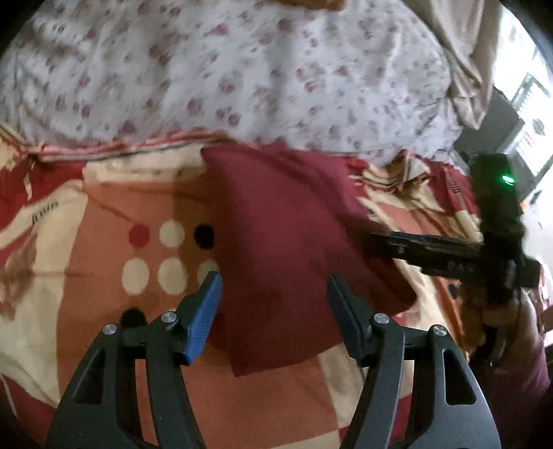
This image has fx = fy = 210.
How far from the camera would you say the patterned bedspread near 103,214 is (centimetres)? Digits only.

19.5

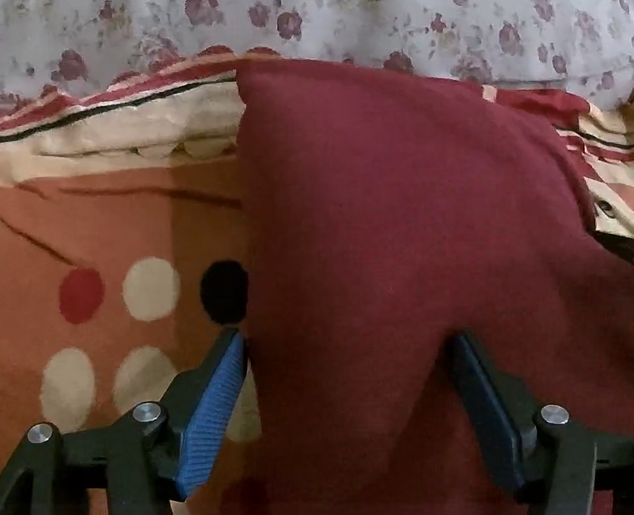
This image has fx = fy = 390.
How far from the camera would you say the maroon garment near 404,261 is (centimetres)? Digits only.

12.9

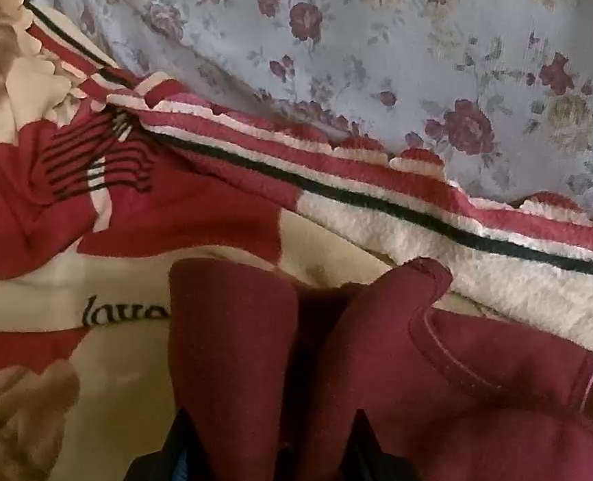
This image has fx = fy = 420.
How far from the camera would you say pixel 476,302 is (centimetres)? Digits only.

17.3

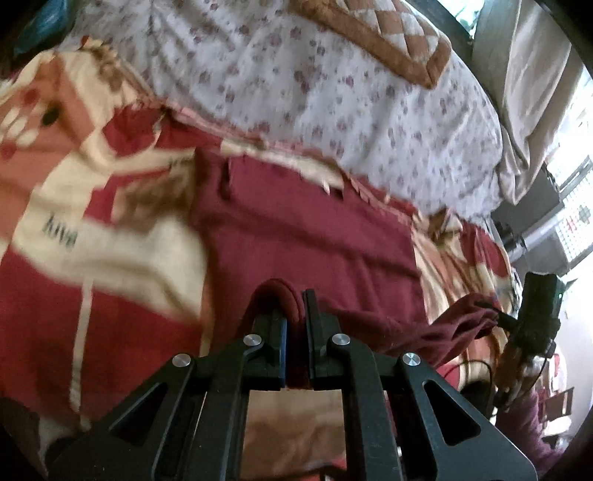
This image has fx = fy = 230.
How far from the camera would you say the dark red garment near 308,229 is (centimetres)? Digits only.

30.8

